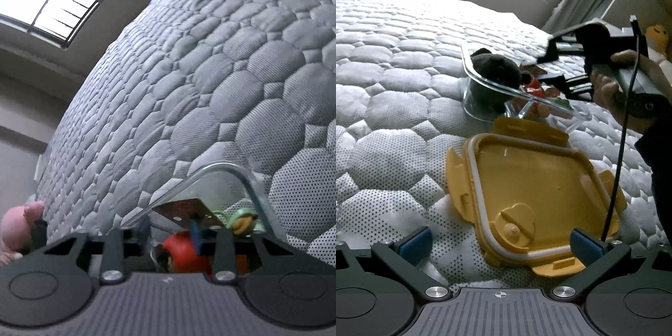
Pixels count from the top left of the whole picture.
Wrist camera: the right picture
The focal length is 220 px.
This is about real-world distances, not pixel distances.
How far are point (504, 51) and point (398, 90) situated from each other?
0.363 metres

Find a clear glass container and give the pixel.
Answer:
(558, 107)

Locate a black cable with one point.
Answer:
(619, 159)

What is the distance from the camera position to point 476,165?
200mm

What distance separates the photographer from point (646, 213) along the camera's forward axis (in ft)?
0.972

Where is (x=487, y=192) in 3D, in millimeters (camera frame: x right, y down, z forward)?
(-14, 21, 185)

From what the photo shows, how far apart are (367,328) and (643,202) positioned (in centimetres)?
39.1

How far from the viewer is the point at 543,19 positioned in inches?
72.08

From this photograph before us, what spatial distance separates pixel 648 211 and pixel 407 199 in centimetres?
35.8

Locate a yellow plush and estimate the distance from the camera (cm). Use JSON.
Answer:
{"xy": [658, 36], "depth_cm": 112.3}

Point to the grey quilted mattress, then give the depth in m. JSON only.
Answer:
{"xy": [355, 101], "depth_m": 0.186}

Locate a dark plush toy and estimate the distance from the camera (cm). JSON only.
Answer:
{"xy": [497, 69], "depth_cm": 22.9}

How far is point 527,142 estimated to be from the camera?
249 millimetres

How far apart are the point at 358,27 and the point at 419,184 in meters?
0.417

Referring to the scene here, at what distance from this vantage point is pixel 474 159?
0.196 m

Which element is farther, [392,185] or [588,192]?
[588,192]

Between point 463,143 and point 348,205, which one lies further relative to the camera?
point 463,143

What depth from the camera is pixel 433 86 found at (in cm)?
25.9

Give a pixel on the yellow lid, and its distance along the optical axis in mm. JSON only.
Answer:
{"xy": [537, 188], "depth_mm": 215}

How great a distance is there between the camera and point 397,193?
0.485 feet

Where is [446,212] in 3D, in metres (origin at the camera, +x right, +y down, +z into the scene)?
(-0.043, 0.033, 0.157)

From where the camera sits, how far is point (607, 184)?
0.274 meters

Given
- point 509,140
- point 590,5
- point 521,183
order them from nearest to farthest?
point 521,183 → point 509,140 → point 590,5
